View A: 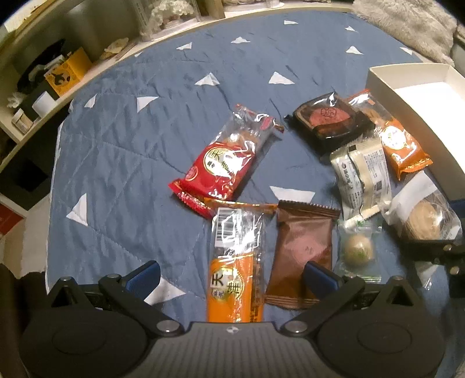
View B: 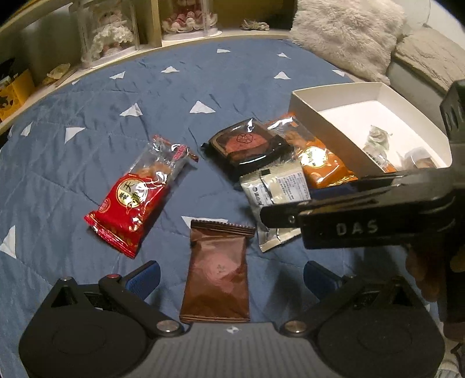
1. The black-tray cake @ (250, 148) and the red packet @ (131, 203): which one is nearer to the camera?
That would be the red packet.
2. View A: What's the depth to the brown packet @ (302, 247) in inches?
The camera is 6.5 inches from the brown packet @ (302, 247).
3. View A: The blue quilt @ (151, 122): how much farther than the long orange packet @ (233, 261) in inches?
I'd say 4.3 inches.
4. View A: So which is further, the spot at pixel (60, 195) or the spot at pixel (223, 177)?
The farther one is the spot at pixel (60, 195).
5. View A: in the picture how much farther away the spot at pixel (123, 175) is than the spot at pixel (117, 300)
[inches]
Approximately 6.1 inches.
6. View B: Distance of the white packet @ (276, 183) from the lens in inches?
7.6 inches or so.
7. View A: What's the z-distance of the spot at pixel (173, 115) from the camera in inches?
10.1 inches or so.
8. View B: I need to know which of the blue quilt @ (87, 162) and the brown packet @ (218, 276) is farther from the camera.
The blue quilt is more distant.
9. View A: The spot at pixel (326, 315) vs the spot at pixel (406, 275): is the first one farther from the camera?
no
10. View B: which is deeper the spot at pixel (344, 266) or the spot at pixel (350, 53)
The spot at pixel (350, 53) is further.
